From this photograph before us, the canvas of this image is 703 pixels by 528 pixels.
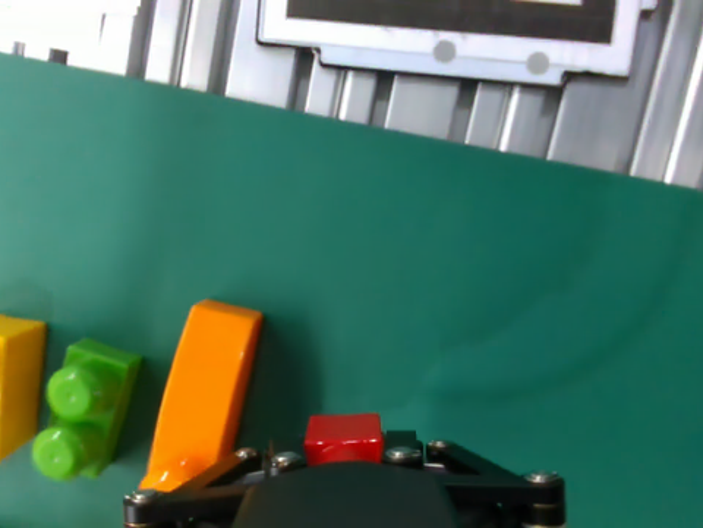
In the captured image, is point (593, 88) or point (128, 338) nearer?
point (593, 88)

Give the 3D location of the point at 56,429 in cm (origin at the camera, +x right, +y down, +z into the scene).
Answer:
(-14.1, 7.9, 31.6)

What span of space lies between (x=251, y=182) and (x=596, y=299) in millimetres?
181

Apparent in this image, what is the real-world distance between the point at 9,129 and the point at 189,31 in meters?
0.104

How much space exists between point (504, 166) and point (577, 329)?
89 mm

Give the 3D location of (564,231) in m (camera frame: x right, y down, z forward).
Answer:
(0.104, -0.016, 0.323)

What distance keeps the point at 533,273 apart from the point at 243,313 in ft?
0.475

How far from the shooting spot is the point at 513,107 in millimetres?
320

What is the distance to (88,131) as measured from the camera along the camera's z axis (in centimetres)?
33.1

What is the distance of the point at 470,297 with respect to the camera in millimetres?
331

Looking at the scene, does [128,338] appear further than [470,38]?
Yes

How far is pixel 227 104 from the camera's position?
0.325 metres

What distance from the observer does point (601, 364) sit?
1.089 feet

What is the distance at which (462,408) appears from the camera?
340 millimetres

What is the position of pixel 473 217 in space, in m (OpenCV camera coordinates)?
(0.060, -0.023, 0.325)

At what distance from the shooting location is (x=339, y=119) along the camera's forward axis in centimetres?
32.2

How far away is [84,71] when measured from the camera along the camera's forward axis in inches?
12.86

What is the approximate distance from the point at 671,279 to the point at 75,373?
28.8cm

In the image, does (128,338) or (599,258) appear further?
(128,338)

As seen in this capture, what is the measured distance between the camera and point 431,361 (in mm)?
337
